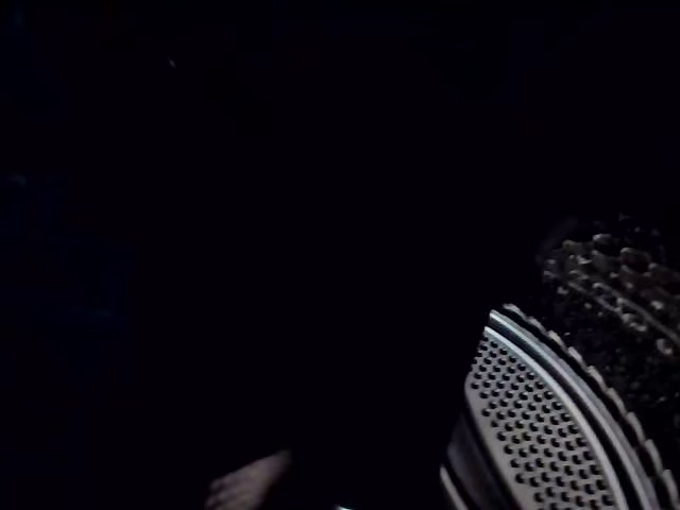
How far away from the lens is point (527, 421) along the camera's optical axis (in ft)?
1.325

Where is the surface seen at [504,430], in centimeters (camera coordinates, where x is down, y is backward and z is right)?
(21.2, -41.1, 20.3)

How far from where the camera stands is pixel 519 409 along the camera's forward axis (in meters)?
0.394

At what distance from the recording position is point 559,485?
0.369 metres

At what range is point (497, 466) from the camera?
0.414 m

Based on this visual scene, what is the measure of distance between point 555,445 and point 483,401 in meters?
0.090

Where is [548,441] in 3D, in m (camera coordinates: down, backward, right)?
(0.212, -0.385, 0.245)

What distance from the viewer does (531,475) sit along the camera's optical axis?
39.2 centimetres

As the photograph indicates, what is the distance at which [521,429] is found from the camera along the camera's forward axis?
0.404 m

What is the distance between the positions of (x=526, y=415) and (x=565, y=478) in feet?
0.238

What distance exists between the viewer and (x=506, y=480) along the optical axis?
16.13 inches

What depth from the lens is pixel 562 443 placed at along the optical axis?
376 millimetres

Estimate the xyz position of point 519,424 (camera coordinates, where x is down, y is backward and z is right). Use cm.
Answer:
(20.0, -40.2, 21.7)

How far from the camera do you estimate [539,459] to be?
388mm
